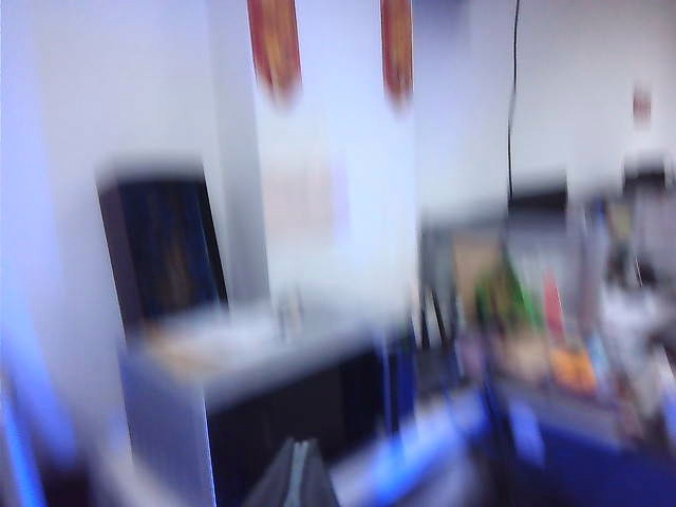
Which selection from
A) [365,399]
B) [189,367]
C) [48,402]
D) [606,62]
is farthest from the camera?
[606,62]

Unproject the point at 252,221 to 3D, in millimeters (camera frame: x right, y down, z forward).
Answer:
(-243, -86, 1238)

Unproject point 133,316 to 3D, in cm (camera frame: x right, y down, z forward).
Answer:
(-48.8, 14.1, 110.2)

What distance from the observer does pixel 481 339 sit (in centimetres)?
128.3

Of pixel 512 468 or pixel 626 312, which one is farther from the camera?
pixel 626 312

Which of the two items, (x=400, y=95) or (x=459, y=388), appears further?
(x=400, y=95)

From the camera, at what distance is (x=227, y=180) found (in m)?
1.295

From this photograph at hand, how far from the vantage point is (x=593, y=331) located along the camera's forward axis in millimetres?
1307

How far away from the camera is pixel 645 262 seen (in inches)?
79.05

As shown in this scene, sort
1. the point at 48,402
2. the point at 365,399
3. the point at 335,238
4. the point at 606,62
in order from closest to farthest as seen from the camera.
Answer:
the point at 365,399 → the point at 48,402 → the point at 335,238 → the point at 606,62

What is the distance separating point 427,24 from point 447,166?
0.493 metres

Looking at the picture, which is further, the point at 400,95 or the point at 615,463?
the point at 400,95

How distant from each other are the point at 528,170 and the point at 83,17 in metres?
1.796

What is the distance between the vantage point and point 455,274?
61.55 inches

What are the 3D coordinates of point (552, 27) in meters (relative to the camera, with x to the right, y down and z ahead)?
(0.924, -1.018, 2.163)

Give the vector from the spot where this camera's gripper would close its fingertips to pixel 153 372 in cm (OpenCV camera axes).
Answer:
(-29.6, 14.8, 66.5)

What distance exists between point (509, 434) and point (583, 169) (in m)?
1.844

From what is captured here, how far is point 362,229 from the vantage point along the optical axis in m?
1.436

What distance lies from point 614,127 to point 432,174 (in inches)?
60.74

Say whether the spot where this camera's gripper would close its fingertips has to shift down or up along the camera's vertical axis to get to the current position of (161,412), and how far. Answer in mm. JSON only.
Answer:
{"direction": "down", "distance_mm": 213}

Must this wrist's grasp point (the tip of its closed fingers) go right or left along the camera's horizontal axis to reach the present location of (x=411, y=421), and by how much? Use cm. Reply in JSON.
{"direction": "right", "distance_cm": 14.5}

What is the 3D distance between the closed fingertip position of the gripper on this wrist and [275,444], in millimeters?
721

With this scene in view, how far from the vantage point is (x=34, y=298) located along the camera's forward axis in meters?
1.049

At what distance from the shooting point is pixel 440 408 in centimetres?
108.7

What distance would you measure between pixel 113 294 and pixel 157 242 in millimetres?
180

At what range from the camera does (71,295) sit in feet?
3.604

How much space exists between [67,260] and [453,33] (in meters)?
1.466
